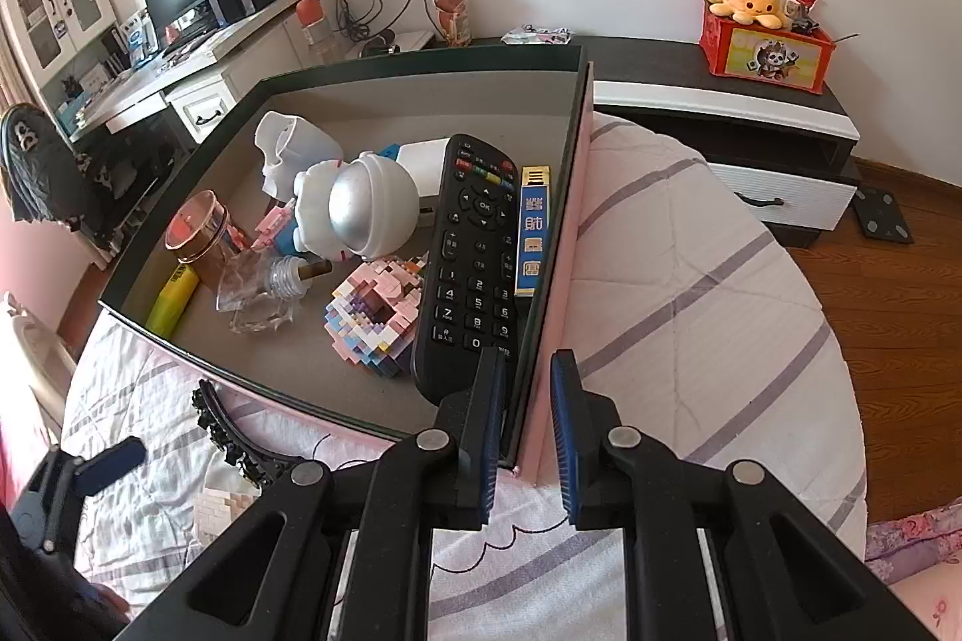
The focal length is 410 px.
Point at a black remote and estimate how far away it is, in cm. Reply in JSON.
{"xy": [467, 313], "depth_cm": 16.2}
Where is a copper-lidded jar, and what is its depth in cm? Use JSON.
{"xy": [205, 235], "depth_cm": 18.0}
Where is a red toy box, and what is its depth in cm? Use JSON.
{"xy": [755, 52], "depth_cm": 78.8}
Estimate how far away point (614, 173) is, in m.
0.23
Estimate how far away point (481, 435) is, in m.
0.08
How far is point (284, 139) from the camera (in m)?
0.24
